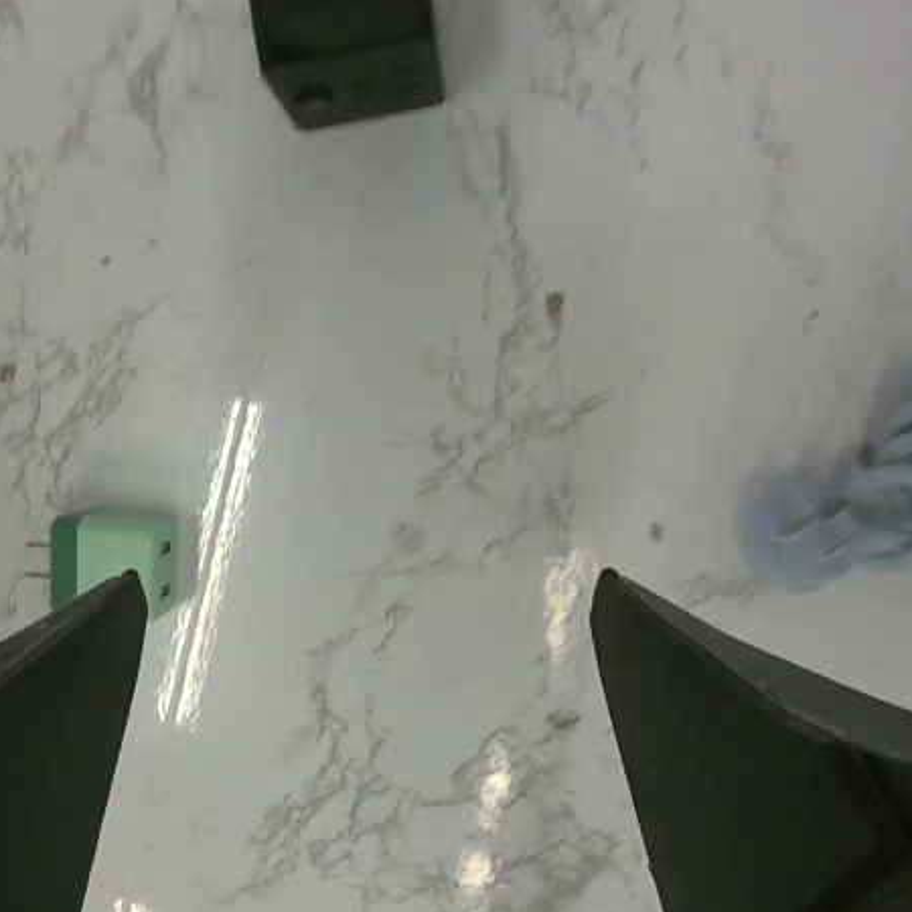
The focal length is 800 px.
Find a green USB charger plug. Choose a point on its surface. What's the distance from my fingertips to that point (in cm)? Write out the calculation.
Where the fingertips would meet: at (367, 595), depth ≈ 14.9 cm
Green USB charger plug: at (100, 544), depth ≈ 31.2 cm
Ahead = object depth - fingertip depth = 31.2 - 14.9 = 16.3 cm
Right of the fingertips ≈ -10.7 cm
Down from the fingertips ≈ 0.3 cm
Total distance = √(ahead² + right² + down²) = √(16.3² + (-10.7)² + 0.3²) = 19.5 cm
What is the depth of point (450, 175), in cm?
30.6
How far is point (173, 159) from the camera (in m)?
0.322
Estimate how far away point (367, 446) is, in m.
0.320
